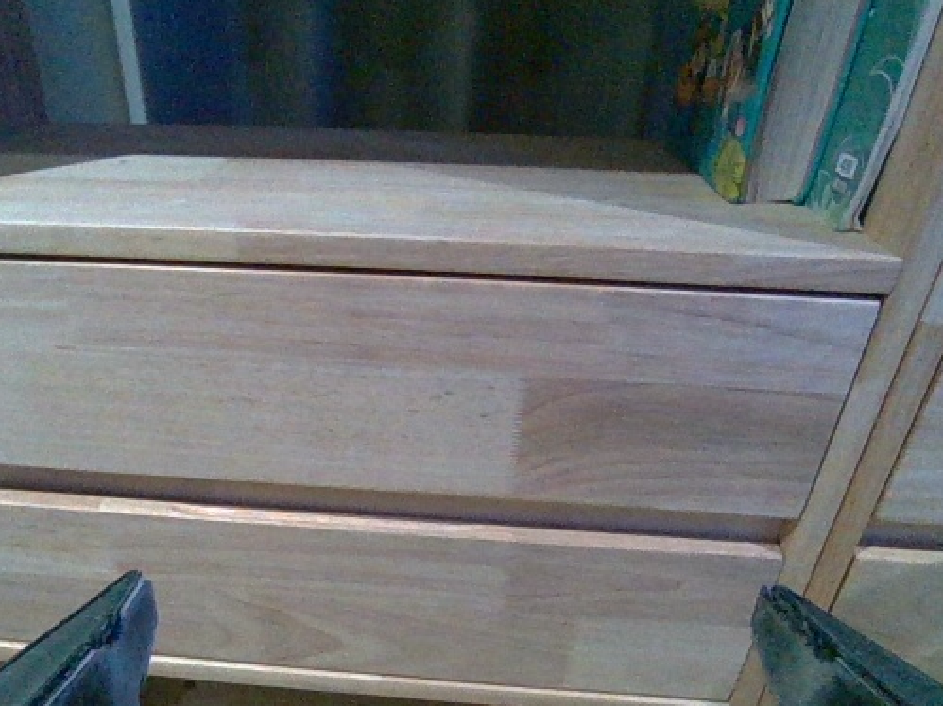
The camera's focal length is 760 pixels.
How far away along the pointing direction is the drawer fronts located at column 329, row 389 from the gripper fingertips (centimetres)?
29.0 cm.
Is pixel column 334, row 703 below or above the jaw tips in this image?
Below.
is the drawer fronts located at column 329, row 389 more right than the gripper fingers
no
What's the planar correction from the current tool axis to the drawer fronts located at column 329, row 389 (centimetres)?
3.8 cm to the left and 10.7 cm down.
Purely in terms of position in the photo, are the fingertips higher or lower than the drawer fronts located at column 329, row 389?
Lower.
